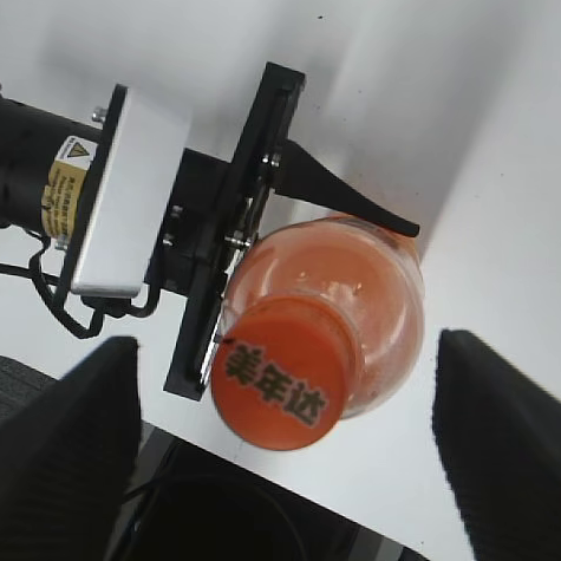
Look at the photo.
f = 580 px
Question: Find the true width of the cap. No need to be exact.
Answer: 28 mm

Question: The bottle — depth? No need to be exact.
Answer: 117 mm

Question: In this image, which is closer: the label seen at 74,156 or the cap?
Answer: The cap

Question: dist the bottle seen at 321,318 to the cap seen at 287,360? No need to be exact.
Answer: 11 mm

